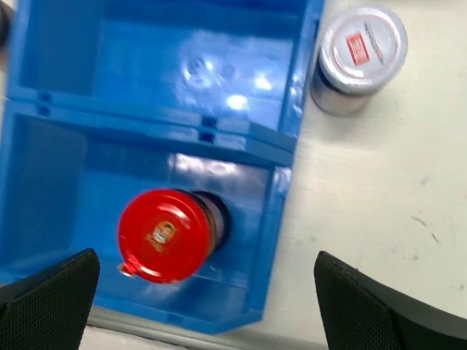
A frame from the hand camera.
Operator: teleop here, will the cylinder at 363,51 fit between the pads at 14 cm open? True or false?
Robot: True.
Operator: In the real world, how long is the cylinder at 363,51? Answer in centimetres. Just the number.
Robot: 9.3
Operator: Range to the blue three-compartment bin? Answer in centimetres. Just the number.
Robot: 38.4
